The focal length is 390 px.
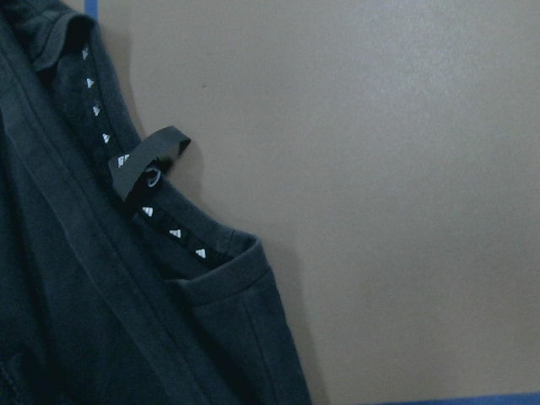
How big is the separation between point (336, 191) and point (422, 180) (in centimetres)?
4.4

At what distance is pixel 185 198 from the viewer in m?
0.21

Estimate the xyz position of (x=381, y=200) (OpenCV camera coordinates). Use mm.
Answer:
(57, 0, 200)

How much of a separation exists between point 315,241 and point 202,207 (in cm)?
6.6

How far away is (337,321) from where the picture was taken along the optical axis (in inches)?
7.65

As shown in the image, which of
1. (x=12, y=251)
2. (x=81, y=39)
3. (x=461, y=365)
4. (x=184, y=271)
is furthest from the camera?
(x=81, y=39)

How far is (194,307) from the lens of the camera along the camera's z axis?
195 millimetres

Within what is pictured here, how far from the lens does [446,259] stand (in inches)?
7.44

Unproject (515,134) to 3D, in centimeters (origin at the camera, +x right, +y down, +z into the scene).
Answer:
(12.1, -3.3, 19.3)

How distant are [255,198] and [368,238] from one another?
64mm

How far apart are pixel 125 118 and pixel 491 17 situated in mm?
212

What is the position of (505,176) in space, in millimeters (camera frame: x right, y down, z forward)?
(115, -12, 191)

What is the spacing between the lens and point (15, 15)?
267 mm

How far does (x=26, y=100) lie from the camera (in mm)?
240

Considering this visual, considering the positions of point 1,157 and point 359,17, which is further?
point 1,157

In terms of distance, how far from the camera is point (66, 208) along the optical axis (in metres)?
0.22

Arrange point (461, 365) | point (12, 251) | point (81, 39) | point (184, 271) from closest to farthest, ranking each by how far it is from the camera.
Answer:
point (461, 365)
point (184, 271)
point (12, 251)
point (81, 39)

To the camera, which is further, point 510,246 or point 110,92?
point 110,92

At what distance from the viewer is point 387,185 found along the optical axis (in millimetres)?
201

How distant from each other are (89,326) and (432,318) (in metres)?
0.18

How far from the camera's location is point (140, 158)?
0.700 ft

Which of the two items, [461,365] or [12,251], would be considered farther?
[12,251]

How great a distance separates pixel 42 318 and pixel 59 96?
0.14 metres
